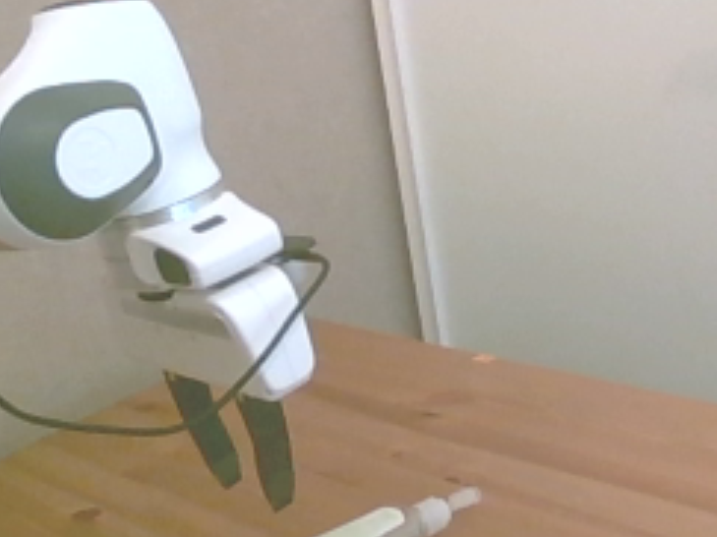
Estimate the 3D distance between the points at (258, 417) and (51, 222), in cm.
20.0
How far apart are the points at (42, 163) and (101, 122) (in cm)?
4.4
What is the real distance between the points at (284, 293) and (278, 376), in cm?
5.0
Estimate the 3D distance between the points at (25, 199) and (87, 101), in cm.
6.3
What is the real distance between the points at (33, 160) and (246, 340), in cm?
16.2
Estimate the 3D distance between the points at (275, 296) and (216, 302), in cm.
3.5
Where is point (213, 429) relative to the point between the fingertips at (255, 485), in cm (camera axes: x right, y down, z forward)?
-3.1, -3.7, 1.0
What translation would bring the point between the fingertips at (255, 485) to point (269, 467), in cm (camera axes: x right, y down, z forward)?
1.7, -2.2, -4.2
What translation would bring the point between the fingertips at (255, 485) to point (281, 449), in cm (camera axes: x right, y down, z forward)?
2.5, -3.3, -3.8
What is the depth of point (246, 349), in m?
0.698
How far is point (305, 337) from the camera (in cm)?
71.8
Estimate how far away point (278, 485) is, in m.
0.780
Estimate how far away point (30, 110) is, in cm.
62.4
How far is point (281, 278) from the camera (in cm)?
71.4
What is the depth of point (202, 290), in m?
0.702
